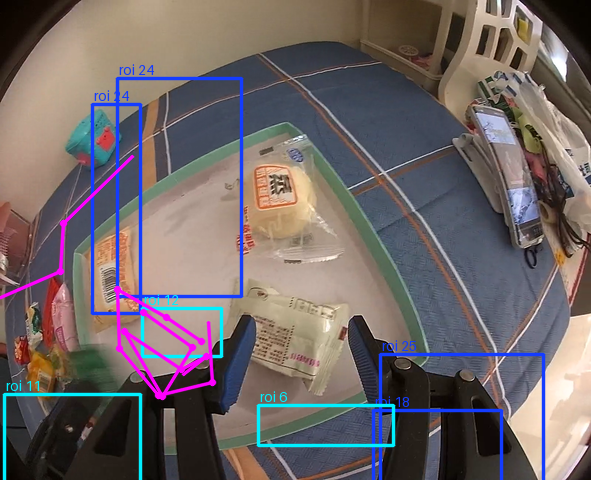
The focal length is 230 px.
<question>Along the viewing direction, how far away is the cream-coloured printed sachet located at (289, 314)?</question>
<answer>around 5.8 inches</answer>
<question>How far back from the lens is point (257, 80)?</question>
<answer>around 10.7 inches</answer>
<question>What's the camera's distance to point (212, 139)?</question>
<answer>around 9.1 inches</answer>
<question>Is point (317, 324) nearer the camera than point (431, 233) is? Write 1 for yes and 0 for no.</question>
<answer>1</answer>
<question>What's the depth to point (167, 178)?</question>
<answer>around 7.3 inches</answer>
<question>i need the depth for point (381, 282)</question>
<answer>around 6.4 inches</answer>
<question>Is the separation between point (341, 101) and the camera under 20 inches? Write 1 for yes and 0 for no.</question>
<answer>1</answer>
